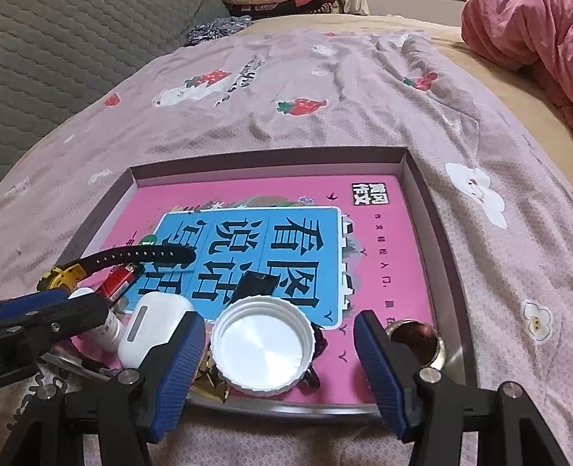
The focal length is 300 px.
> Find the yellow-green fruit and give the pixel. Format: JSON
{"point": null}
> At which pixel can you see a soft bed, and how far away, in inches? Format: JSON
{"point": [334, 93], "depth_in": 17}
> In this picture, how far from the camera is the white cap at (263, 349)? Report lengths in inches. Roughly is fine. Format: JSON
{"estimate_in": 5}
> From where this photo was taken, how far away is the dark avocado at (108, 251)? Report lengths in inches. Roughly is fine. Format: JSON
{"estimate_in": null}
